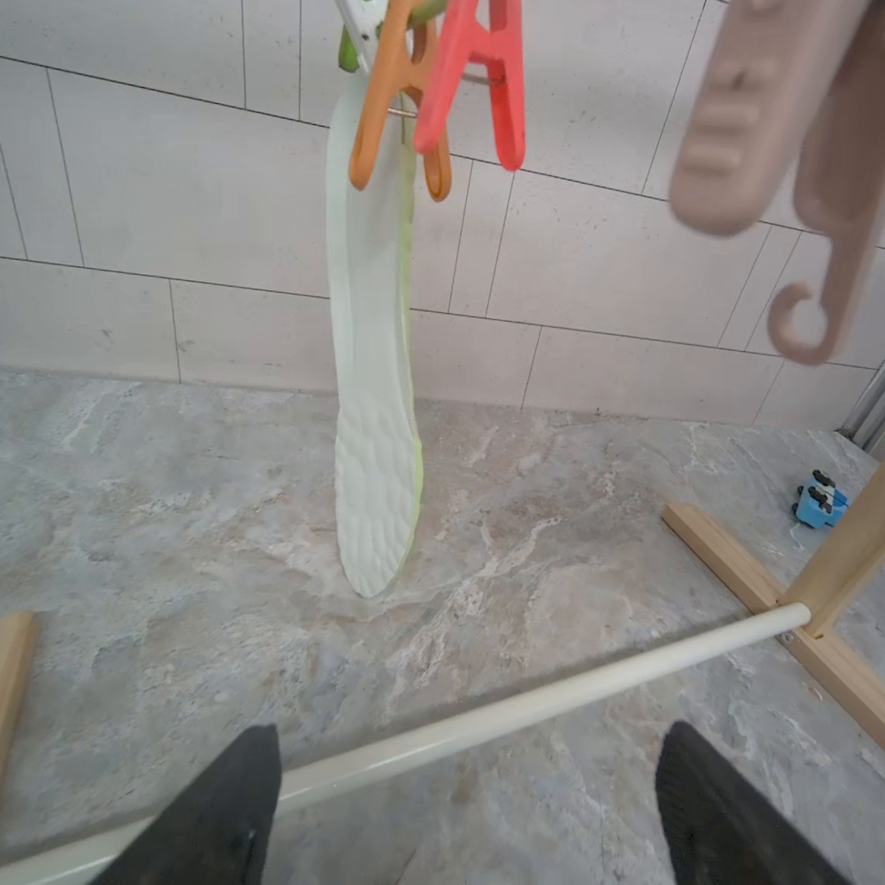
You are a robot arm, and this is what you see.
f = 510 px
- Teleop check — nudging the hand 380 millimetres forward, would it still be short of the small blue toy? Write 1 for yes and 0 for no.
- 0
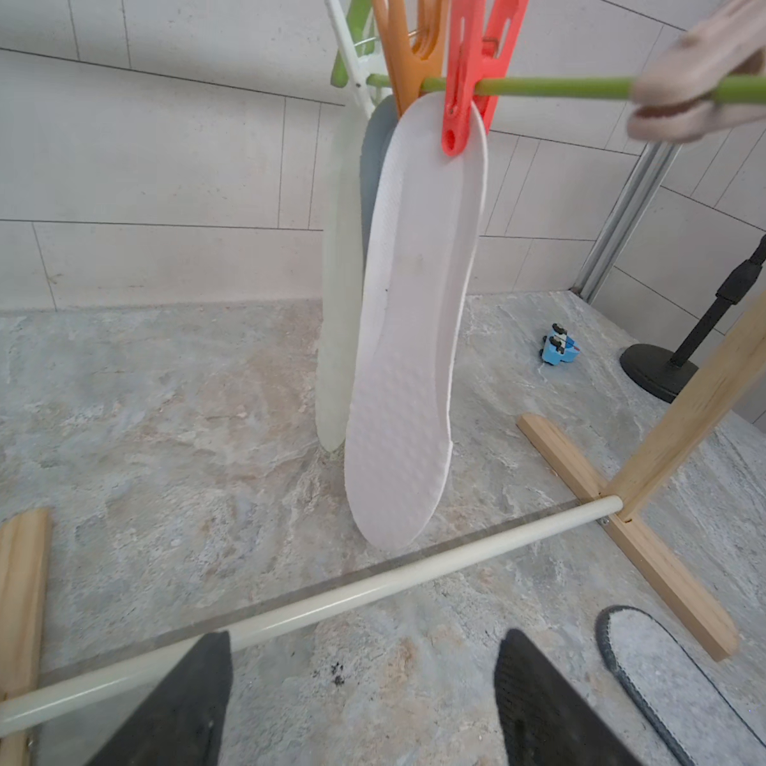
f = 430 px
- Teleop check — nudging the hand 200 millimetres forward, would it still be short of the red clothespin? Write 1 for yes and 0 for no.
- 0
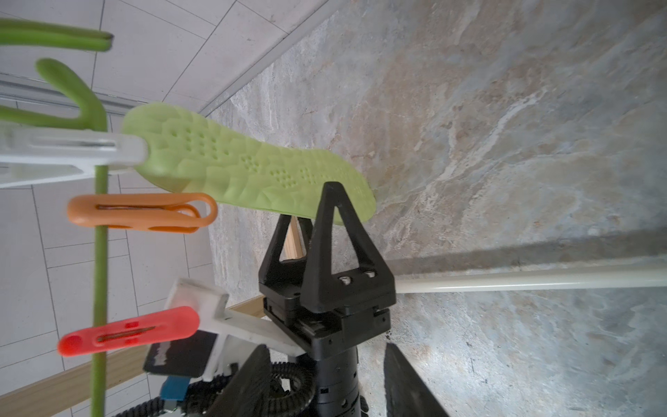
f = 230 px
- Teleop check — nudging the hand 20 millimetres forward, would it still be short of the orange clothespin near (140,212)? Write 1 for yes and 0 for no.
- 1
